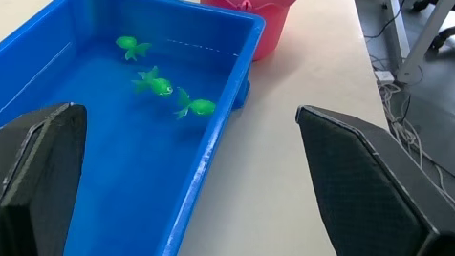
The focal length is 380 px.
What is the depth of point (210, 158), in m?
0.20
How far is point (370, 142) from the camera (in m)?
0.07
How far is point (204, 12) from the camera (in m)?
0.32
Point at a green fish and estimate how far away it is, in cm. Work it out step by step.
Pixel: (128, 43)
Edge pixels: (116, 43), (144, 54)
Size in the image = sqrt((144 - 116)^2 + (54 - 43)^2) = 30 px
True size: about 3.0 cm
Distance = focal length * true size / size in the image = 380 * 3.0 / 30 = 38.0 cm
